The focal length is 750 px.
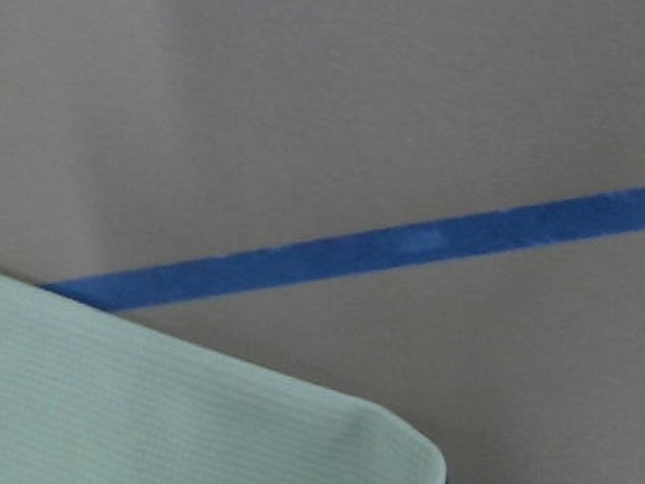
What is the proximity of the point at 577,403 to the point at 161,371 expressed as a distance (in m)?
0.104

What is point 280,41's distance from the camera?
0.597 ft

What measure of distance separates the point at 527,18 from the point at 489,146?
3.1 cm

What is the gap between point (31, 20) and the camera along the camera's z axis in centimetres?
19.0

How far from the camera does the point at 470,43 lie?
176mm

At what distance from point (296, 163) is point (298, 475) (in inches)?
3.06

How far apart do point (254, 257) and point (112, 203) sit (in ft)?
0.128

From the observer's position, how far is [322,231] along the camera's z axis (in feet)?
0.613

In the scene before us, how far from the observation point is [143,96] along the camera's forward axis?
0.618 feet

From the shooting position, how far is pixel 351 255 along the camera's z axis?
18.7 cm

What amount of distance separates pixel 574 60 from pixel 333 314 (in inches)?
3.32

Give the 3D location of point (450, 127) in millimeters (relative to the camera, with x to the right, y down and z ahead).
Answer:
(31, -28, 179)

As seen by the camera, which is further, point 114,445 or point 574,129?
point 114,445

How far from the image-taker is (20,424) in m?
0.204

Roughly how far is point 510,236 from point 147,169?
9.2 centimetres

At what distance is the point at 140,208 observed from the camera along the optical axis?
192 mm

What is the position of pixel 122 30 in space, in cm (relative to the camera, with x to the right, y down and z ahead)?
(-5.0, -5.3, 18.7)

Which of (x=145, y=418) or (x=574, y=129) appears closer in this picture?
(x=574, y=129)

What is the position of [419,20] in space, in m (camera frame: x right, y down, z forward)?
(0.023, -0.053, 0.177)

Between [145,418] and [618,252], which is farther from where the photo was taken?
[145,418]

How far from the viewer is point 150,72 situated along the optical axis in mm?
187
